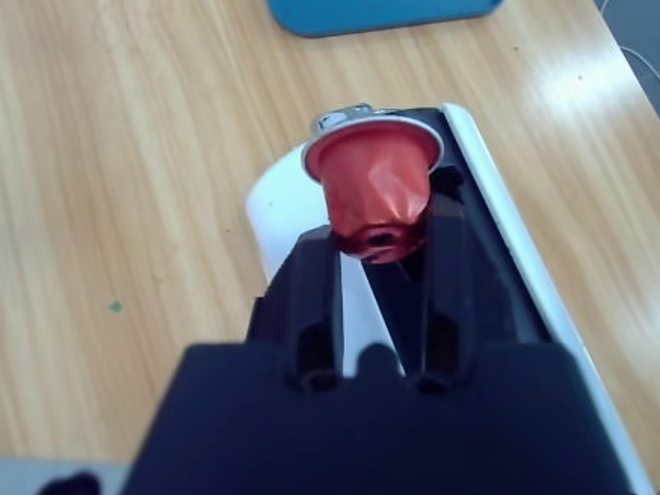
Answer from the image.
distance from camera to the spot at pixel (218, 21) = 40.7 cm
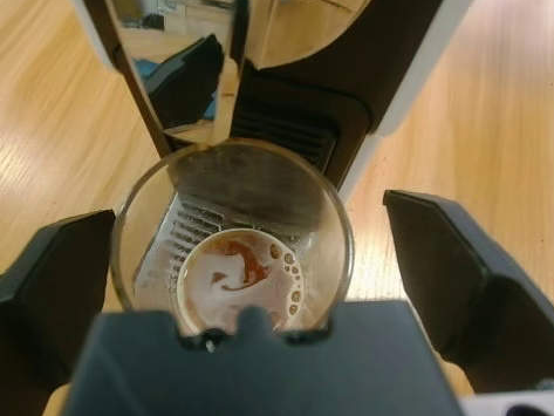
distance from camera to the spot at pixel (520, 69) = 29.6 cm
